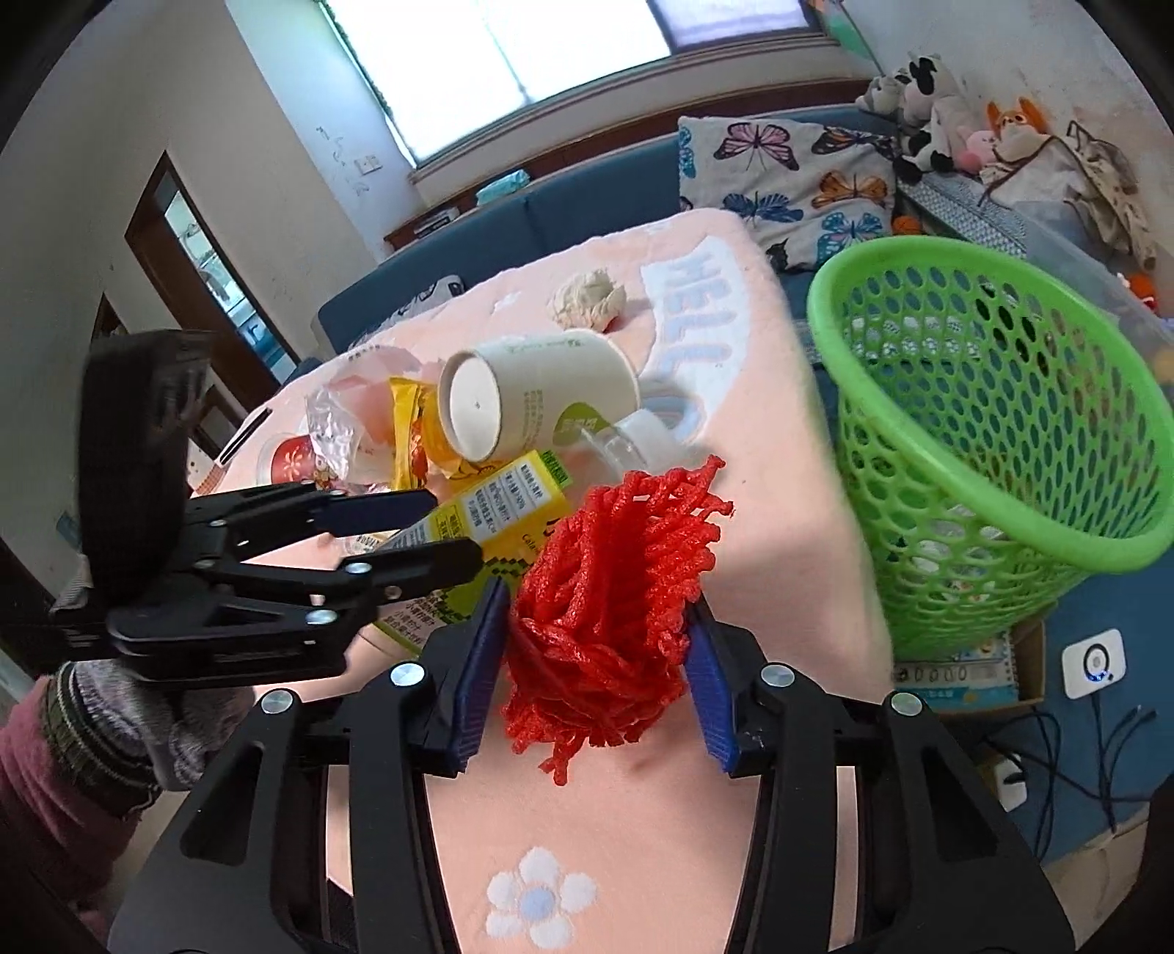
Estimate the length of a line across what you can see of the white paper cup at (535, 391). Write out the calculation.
Actual span ~ 9.9 cm
Opposite edges: (440, 416), (631, 367)
Span in pixels = sqrt((631 - 440)**2 + (416 - 367)**2) = 197 px
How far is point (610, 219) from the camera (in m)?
1.17
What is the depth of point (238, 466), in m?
0.64
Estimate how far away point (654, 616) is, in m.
0.11
